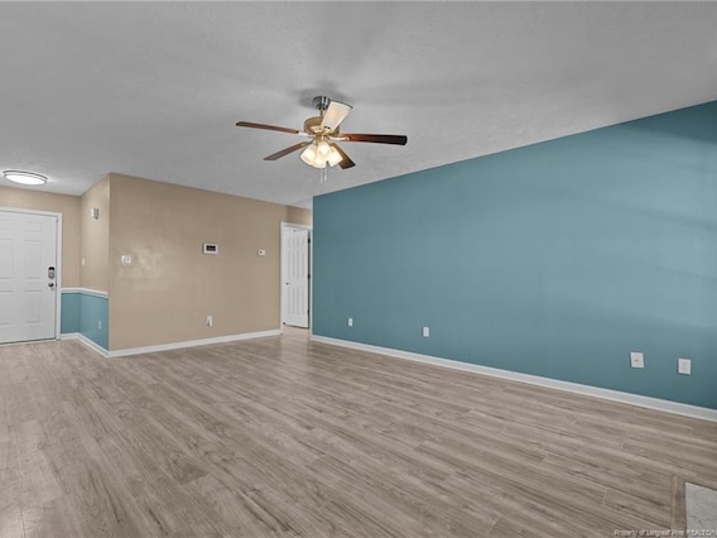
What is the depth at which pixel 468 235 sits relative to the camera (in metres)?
4.40

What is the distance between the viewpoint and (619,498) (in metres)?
1.89

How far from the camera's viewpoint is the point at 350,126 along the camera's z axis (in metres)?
3.33

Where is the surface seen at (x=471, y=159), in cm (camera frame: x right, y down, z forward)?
(136, -132, 438)

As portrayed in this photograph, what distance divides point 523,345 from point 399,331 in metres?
1.65

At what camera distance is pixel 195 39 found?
2.07 m

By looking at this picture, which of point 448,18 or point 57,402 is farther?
point 57,402

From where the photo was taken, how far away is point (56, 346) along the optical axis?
17.4 ft

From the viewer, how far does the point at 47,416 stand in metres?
2.77

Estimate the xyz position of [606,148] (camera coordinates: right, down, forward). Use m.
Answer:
(2.34, -1.14, 3.47)

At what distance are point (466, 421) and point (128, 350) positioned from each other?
14.8ft

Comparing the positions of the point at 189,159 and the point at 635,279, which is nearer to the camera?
the point at 635,279

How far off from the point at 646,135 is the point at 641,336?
1785 millimetres

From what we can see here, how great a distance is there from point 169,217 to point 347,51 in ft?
13.9

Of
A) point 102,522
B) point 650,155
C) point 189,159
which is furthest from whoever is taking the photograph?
point 189,159

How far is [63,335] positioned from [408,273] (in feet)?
19.2

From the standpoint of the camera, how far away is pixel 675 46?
7.39 feet

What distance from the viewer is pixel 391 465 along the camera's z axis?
7.05 feet

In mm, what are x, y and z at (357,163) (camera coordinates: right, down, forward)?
(-14, -1312, 4447)

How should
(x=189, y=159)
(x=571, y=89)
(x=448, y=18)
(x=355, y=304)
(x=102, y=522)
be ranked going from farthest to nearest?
(x=355, y=304) > (x=189, y=159) > (x=571, y=89) > (x=448, y=18) > (x=102, y=522)

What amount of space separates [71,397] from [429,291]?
4.01m

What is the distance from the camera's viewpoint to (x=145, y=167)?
4.48m

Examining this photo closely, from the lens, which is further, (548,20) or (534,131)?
(534,131)
